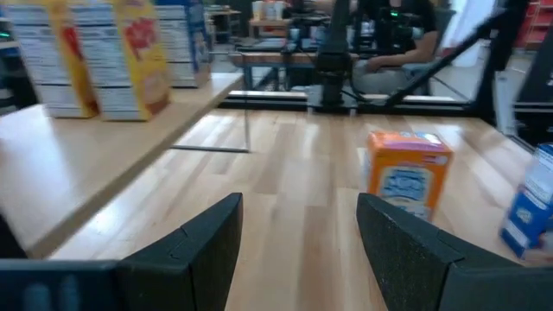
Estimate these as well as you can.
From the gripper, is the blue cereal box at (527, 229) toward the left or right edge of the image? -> right
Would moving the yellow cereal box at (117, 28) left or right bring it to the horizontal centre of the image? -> right
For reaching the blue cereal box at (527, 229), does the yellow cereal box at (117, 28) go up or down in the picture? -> down
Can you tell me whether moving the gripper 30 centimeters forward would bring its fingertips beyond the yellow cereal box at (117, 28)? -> yes
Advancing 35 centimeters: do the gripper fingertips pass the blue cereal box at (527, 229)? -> yes
